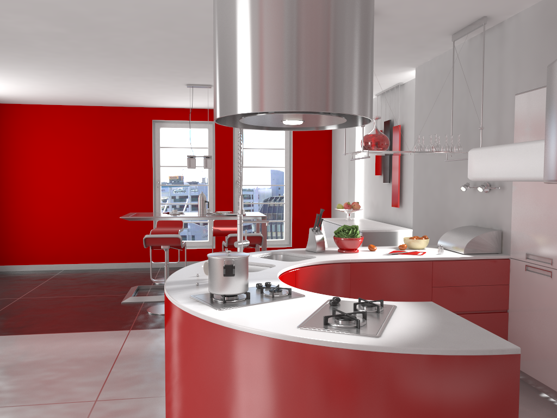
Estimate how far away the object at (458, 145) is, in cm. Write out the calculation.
Opposite edges: (458, 135), (460, 152)
Real span ~ 13.0 cm
Apparent span = sqrt((460 - 458)**2 + (152 - 135)**2) = 17 px
Focal length ~ 480 px
Distance = focal length * real span / apparent span = 480 * 13.0 / 17 = 367.1 cm
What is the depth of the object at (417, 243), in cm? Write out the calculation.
Opposite edges: (403, 240), (429, 241)
Real span ~ 20.3 cm
Apparent span = sqrt((429 - 403)**2 + (241 - 240)**2) = 26 px
Distance = focal length * real span / apparent span = 480 * 20.3 / 26 = 374.8 cm
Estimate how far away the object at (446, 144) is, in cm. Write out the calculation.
Opposite edges: (446, 134), (451, 152)
Real span ~ 13.7 cm
Apparent span = sqrt((451 - 446)**2 + (152 - 134)**2) = 19 px
Distance = focal length * real span / apparent span = 480 * 13.7 / 19 = 346.1 cm
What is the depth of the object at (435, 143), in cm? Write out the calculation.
Opposite edges: (435, 134), (436, 152)
Real span ~ 13.2 cm
Apparent span = sqrt((436 - 435)**2 + (152 - 134)**2) = 18 px
Distance = focal length * real span / apparent span = 480 * 13.2 / 18 = 352.0 cm
